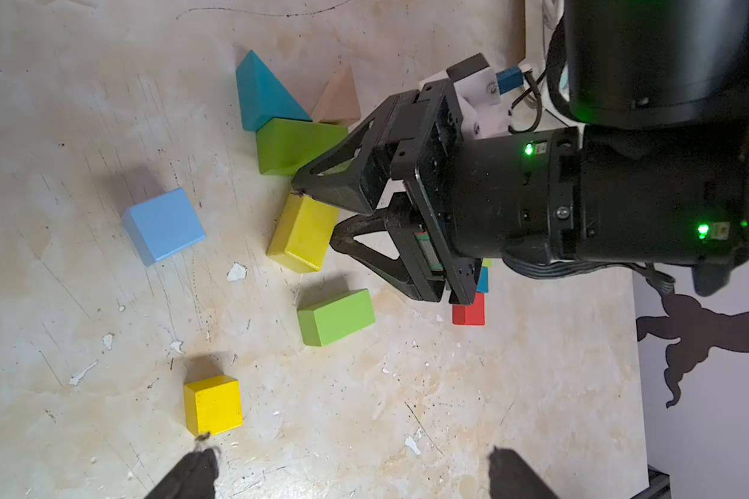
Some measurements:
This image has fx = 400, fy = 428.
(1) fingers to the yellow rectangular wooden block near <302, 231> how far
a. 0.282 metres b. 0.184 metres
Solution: b
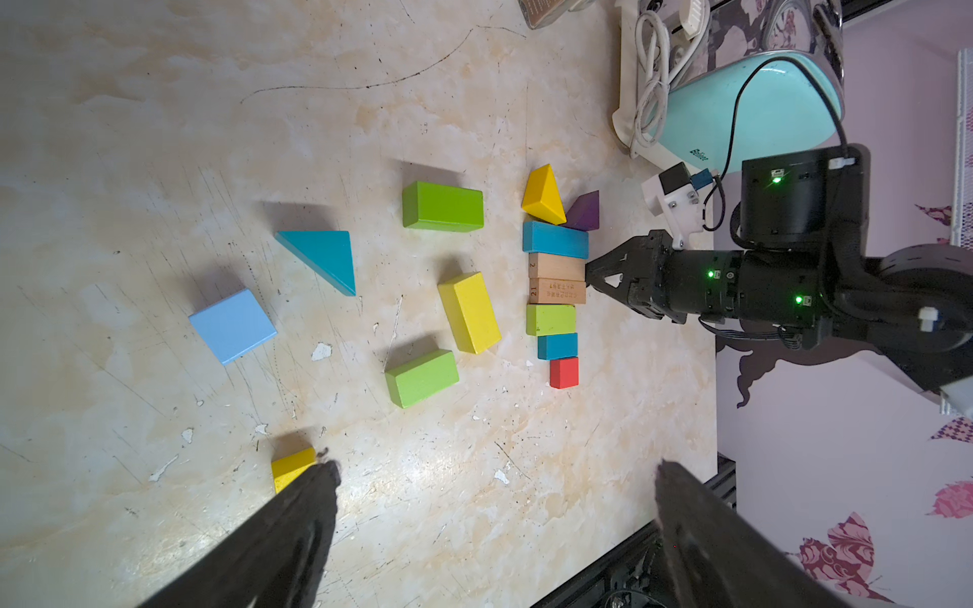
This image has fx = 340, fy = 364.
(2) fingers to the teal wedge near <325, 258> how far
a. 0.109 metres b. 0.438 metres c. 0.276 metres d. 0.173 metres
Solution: d
